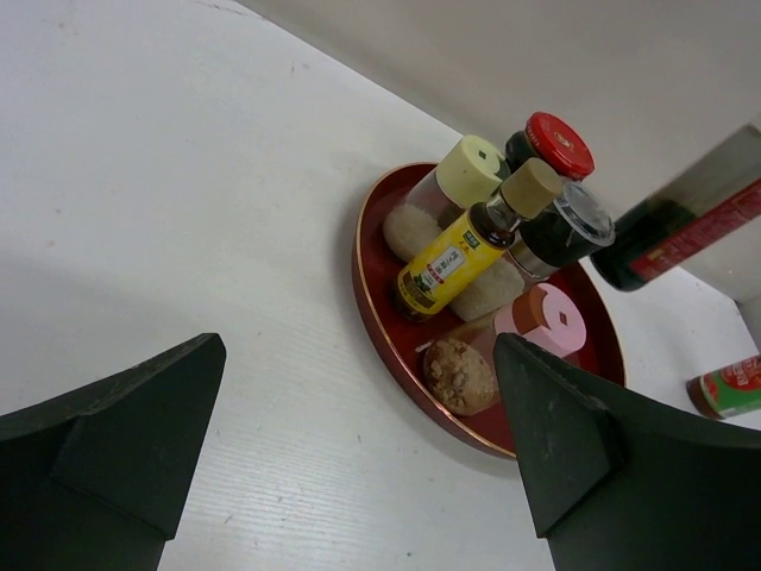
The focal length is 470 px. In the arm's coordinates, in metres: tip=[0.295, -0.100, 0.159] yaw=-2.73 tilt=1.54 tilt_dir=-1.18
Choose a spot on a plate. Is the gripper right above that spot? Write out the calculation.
Plate: pixel (376, 267)
Spot straight below the gripper: (225, 465)
Offset right in the picture ~ 0.087 m
Offset up in the picture ~ 0.170 m
Picture right, in the arm's axes = (cos(yaw), sin(yaw)) = (cos(-2.73), sin(-2.73)) = (-0.916, -0.400)
Picture up, in the arm's axes = (-sin(yaw), cos(yaw)) = (0.400, -0.916)
Move = offset right * picture right + offset up * picture up = 0.087 * (-0.916, -0.400) + 0.170 * (0.400, -0.916) = (-0.012, -0.191) m
Target = tip + move = (0.295, -0.100) + (-0.012, -0.191) = (0.283, -0.291) m
Distance to move = sqrt((-0.012)**2 + (-0.191)**2) = 0.191 m
Lined up (within 0.02 m)? 0.191 >= 0.02, so no
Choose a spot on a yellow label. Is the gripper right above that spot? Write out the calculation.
Yellow label: pixel (442, 270)
Spot straight below the gripper: (225, 465)
Offset right in the picture ~ 0.106 m
Offset up in the picture ~ 0.130 m
Picture right, in the arm's axes = (cos(yaw), sin(yaw)) = (cos(-2.73), sin(-2.73)) = (-0.916, -0.400)
Picture up, in the arm's axes = (-sin(yaw), cos(yaw)) = (0.400, -0.916)
Move = offset right * picture right + offset up * picture up = 0.106 * (-0.916, -0.400) + 0.130 * (0.400, -0.916) = (-0.045, -0.161) m
Target = tip + move = (0.295, -0.100) + (-0.045, -0.161) = (0.250, -0.261) m
Distance to move = sqrt((-0.045)**2 + (-0.161)**2) = 0.167 m
Lined up (within 0.02 m)? 0.167 >= 0.02, so no
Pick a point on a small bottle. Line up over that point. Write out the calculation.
Small bottle: pixel (479, 237)
Spot straight below the gripper: (225, 465)
Offset right in the picture ~ 0.106 m
Offset up in the picture ~ 0.130 m
Picture right, in the arm's axes = (cos(yaw), sin(yaw)) = (cos(-2.73), sin(-2.73)) = (-0.916, -0.400)
Picture up, in the arm's axes = (-sin(yaw), cos(yaw)) = (0.400, -0.916)
Move = offset right * picture right + offset up * picture up = 0.106 * (-0.916, -0.400) + 0.130 * (0.400, -0.916) = (-0.045, -0.161) m
Target = tip + move = (0.295, -0.100) + (-0.045, -0.161) = (0.250, -0.261) m
Distance to move = sqrt((-0.045)**2 + (-0.161)**2) = 0.167 m
Lined up before the move (within 0.02 m)? 0.167 >= 0.02, so no
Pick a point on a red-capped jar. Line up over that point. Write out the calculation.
Red-capped jar: pixel (548, 139)
Spot straight below the gripper: (225, 465)
Offset right in the picture ~ 0.158 m
Offset up in the picture ~ 0.225 m
Picture right, in the arm's axes = (cos(yaw), sin(yaw)) = (cos(-2.73), sin(-2.73)) = (-0.916, -0.400)
Picture up, in the arm's axes = (-sin(yaw), cos(yaw)) = (0.400, -0.916)
Move = offset right * picture right + offset up * picture up = 0.158 * (-0.916, -0.400) + 0.225 * (0.400, -0.916) = (-0.055, -0.269) m
Target = tip + move = (0.295, -0.100) + (-0.055, -0.269) = (0.240, -0.369) m
Distance to move = sqrt((-0.055)**2 + (-0.269)**2) = 0.275 m
Lined up before the move (within 0.02 m)? 0.275 >= 0.02, so no
